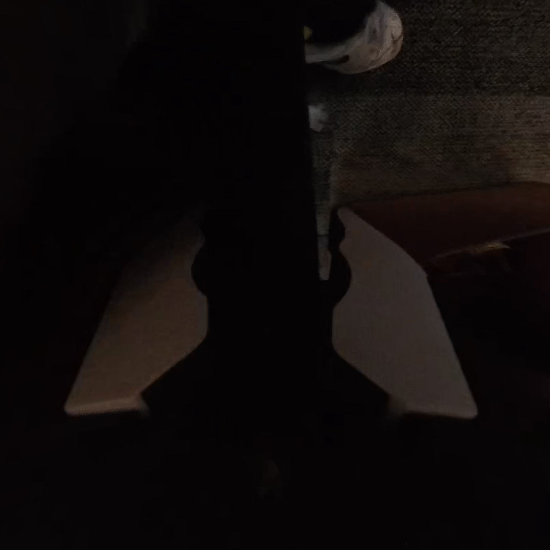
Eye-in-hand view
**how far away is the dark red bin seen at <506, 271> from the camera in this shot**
0.738m

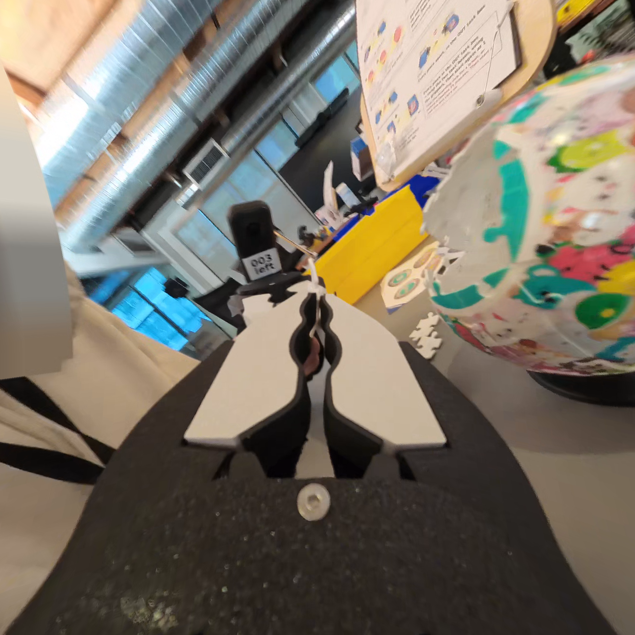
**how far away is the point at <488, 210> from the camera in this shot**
0.098m

